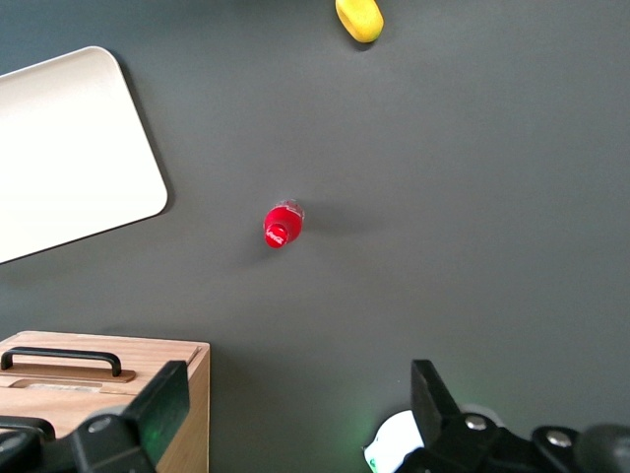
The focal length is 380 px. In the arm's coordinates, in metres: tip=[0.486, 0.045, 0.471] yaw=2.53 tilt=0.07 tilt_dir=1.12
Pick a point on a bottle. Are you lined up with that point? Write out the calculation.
Bottle: pixel (283, 221)
Where the gripper would land: (311, 212)
Error right in the image ≈ -0.035 m
Error up in the image ≈ 0.006 m (as if seen from straight overhead; perspective puts the point's pixel below the landing spot)
Image right, in the arm's axes = (cos(yaw), sin(yaw)) = (cos(2.53), sin(2.53)) = (-0.819, 0.574)
Image up, in the arm's axes = (-sin(yaw), cos(yaw)) = (-0.574, -0.819)
Move = error right · image right + error up · image up = -0.035 · (-0.819, 0.574) + 0.006 · (-0.574, -0.819) = (0.025, -0.025) m
Target = tip + move = (0.486, 0.045) + (0.025, -0.025) = (0.511, 0.020) m
Distance to move = √(0.025² + (-0.025)²) = 0.035 m
Lined up (within 0.02 m)? 0.035 ≥ 0.02, so no
